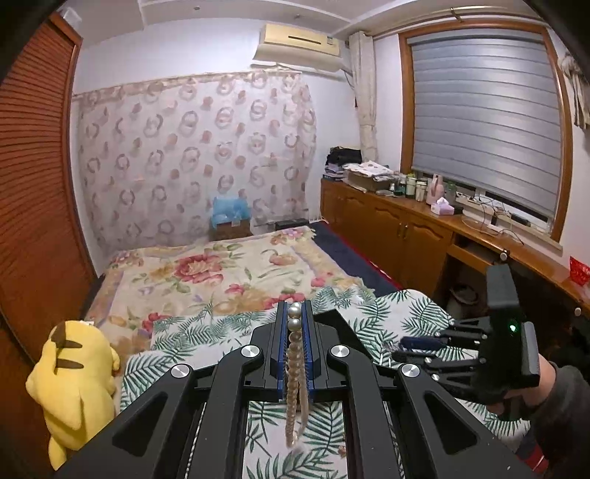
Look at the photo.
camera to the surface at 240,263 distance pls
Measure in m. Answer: 1.196 metres.
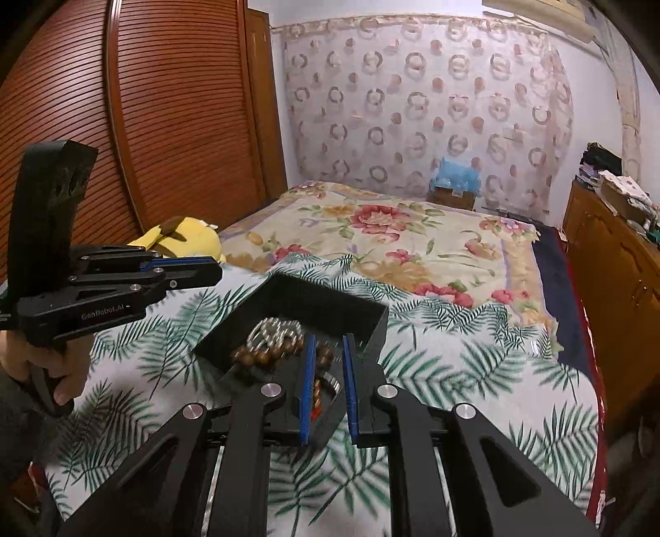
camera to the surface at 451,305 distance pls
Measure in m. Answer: 0.611 metres.
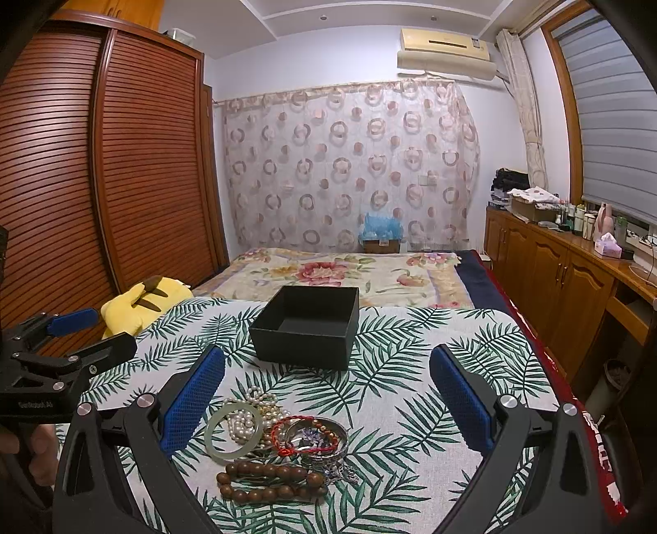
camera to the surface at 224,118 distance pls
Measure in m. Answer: 1.945 metres.
